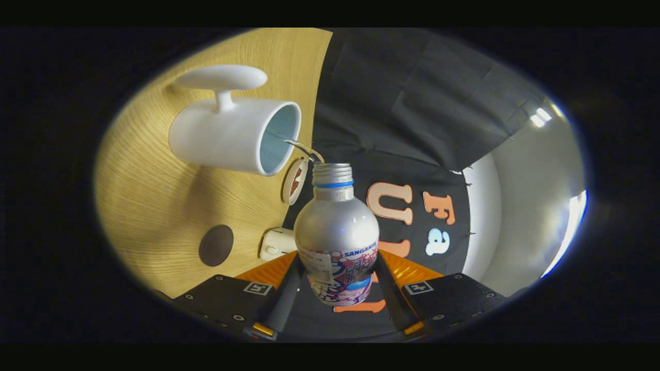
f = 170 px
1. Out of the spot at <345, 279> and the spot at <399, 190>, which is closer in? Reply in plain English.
In this photo, of the spot at <345, 279> and the spot at <399, 190>, the one closer to the camera is the spot at <345, 279>.
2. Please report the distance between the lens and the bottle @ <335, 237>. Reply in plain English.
The camera is separated from the bottle @ <335, 237> by 101 mm.
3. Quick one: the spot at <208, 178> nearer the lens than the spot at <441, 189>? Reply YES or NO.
YES.
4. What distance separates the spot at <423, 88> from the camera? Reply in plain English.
The distance from the camera to the spot at <423, 88> is 542 mm.
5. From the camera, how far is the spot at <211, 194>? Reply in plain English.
In camera coordinates, the spot at <211, 194> has a depth of 191 mm.
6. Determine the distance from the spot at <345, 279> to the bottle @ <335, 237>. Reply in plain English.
The Euclidean distance from the spot at <345, 279> to the bottle @ <335, 237> measures 45 mm.
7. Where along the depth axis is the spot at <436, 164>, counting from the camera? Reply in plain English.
Along the camera's viewing axis, the spot at <436, 164> is 1000 mm out.
